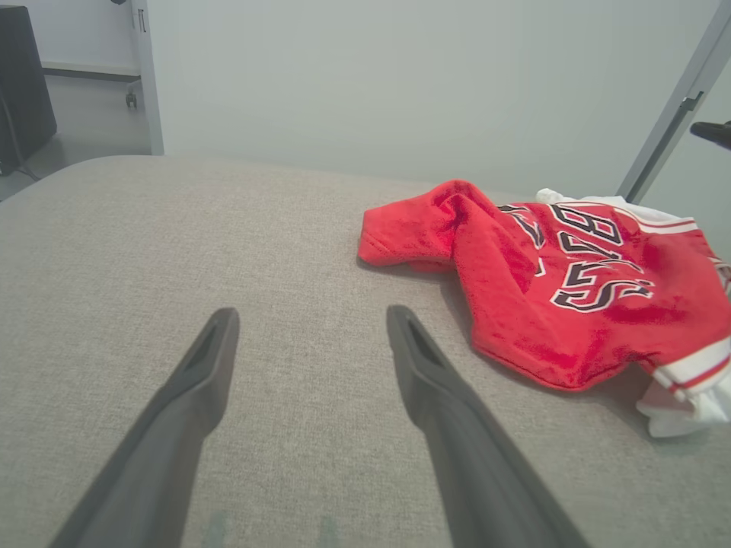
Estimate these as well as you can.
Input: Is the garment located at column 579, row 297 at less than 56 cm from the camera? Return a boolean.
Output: True
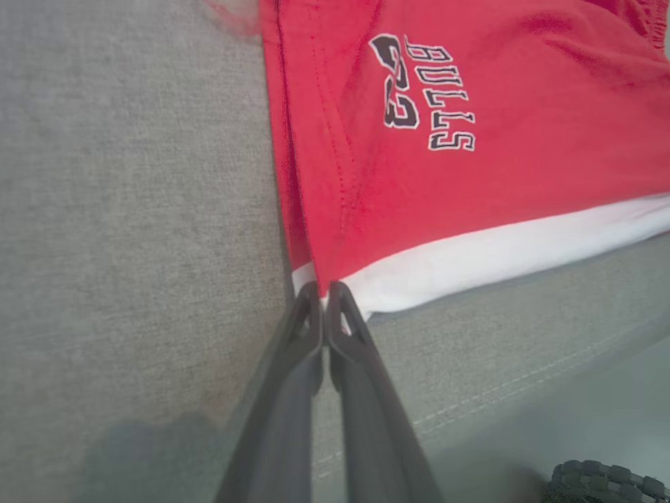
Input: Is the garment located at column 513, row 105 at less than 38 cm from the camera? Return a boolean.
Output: True
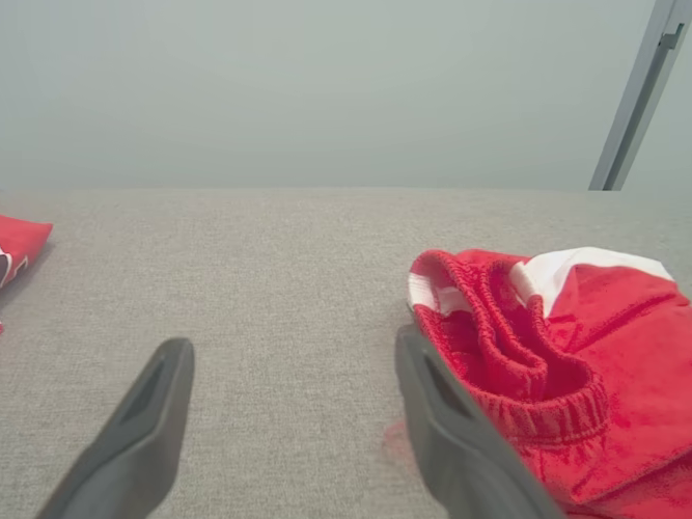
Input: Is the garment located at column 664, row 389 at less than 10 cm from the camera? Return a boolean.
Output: False
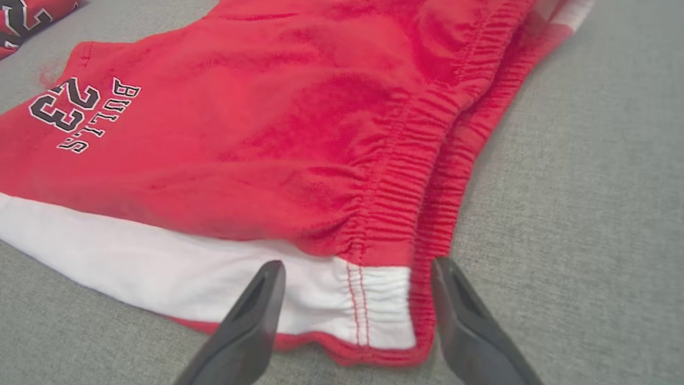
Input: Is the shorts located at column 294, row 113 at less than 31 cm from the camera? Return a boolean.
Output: True
